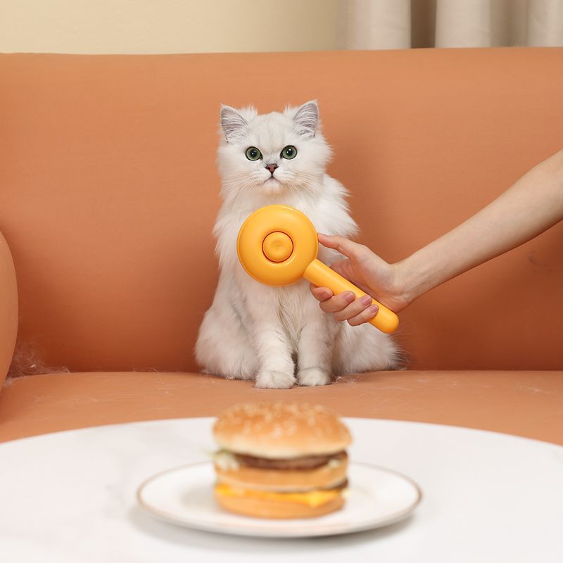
How distant is the white plate near (205, 514) from the hamburger near (281, 459)?
1: 11.4 cm
2: 6.7 cm
Answer:
2
How broad is the hamburger near (281, 459)?
1: 5.7 cm
2: 3.3 cm
3: 9.6 cm
4: 16.3 cm
Answer:
3
What distance is the hamburger near (281, 459) from the camera at?
1: 187.0 cm
2: 42.7 cm
3: 20.4 cm
4: 89.3 cm
Answer:
4
Please tell me the depth of the white plate near (205, 514) as seen from the camera.
1: 20.1 cm
2: 87.6 cm
3: 41.9 cm
Answer:
2
What is the longest dimension of the white plate near (205, 514)?
1: 40.8 cm
2: 20.0 cm
Answer:
2
